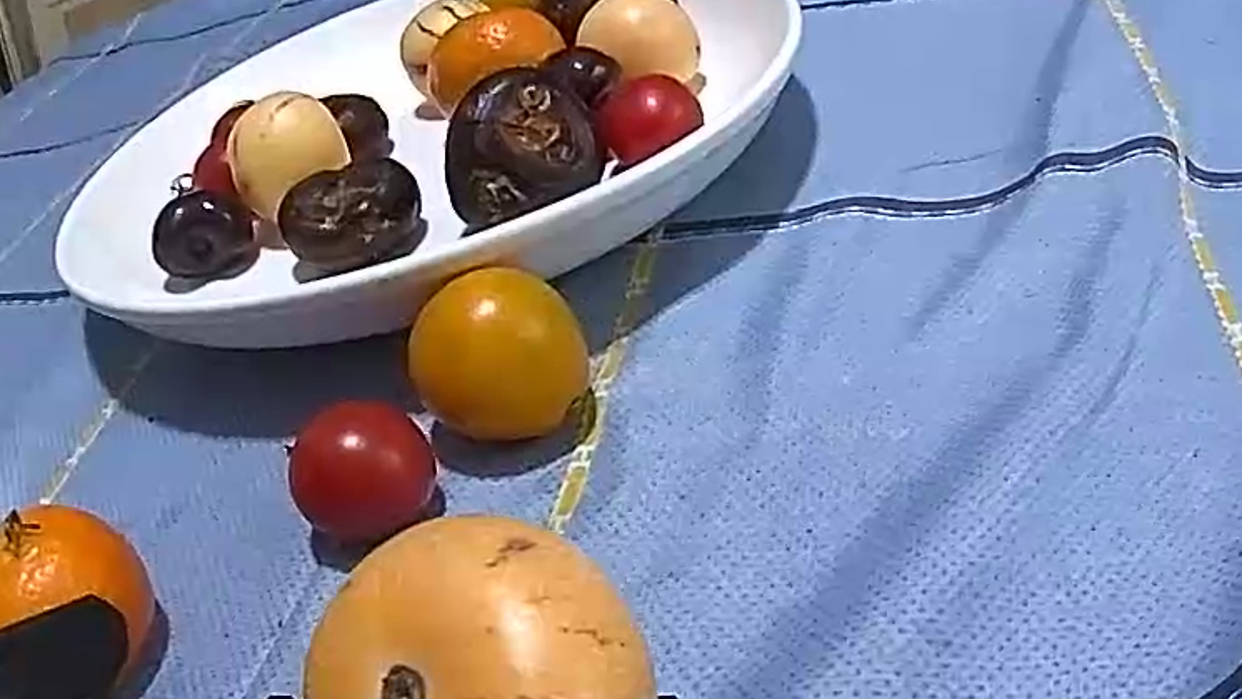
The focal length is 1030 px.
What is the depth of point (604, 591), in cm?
10.8
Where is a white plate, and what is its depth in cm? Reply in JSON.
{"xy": [742, 10], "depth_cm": 31.2}
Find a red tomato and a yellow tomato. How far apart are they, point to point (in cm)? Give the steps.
Red tomato: at (364, 462), depth ≈ 20.8 cm
Yellow tomato: at (492, 349), depth ≈ 21.3 cm
Difference across the image ≈ 3.5 cm
Depth difference = 21.3 − 20.8 = 0.5 cm
Total distance = √(difference across the image² + depth difference²) = √(3.5² + 0.5²) = 3.5 cm
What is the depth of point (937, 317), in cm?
21.5
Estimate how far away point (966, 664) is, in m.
0.154
